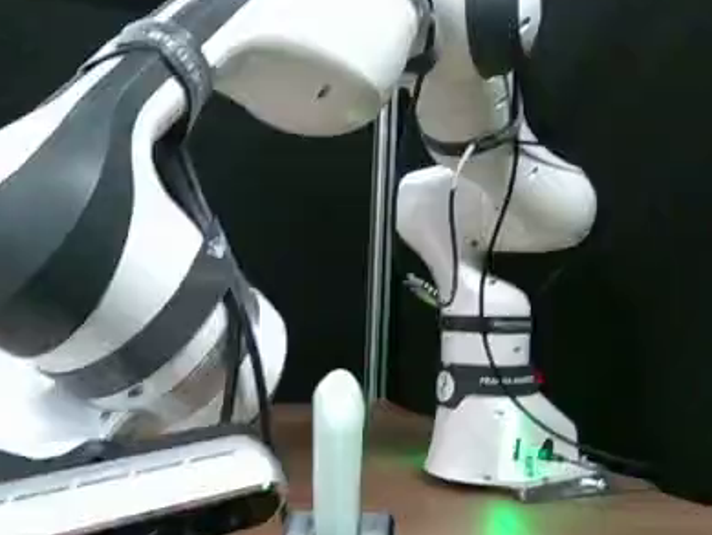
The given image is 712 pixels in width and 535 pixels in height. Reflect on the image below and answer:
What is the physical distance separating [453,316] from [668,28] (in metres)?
0.436

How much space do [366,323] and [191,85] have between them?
1.133 metres

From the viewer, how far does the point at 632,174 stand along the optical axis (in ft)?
2.935

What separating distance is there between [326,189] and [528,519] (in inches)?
35.69

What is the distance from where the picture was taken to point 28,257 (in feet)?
0.991

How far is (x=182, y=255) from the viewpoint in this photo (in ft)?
1.137

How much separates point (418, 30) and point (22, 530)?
16.65 inches

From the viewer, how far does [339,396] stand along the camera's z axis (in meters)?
0.143

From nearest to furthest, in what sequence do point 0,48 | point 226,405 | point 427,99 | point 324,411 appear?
point 324,411, point 226,405, point 427,99, point 0,48

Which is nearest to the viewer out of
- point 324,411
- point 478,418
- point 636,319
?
point 324,411

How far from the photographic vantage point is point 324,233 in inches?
57.50

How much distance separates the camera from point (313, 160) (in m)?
1.457

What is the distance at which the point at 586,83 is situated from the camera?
0.985m

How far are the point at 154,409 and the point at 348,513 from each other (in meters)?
0.246

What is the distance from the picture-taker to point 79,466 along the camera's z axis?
26.8cm

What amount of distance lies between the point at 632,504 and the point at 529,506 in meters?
0.118

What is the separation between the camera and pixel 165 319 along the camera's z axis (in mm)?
340

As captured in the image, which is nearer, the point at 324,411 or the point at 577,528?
the point at 324,411

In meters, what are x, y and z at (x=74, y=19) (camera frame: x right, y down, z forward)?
(-0.479, -0.421, 1.254)

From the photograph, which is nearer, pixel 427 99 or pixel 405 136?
pixel 427 99

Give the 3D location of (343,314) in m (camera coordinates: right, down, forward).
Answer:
(-0.026, 0.098, 1.472)

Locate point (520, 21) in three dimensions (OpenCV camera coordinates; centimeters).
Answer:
(13.3, -19.7, 58.0)

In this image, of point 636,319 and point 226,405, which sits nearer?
point 226,405
